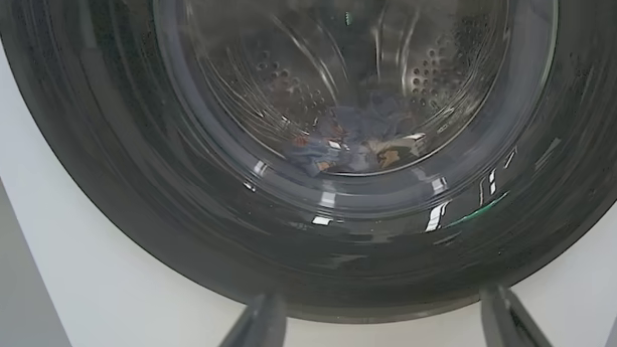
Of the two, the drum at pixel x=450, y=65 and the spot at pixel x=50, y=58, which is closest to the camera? The spot at pixel x=50, y=58
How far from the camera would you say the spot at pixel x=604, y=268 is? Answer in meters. Roughly 0.448 meters
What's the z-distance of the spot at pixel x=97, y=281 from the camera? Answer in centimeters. Roughly 47.4 centimeters
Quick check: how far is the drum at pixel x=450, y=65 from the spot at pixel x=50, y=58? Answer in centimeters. Roughly 28.7 centimeters
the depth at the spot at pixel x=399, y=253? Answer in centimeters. Roughly 41.3 centimeters
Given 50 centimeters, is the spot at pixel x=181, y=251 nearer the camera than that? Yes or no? Yes
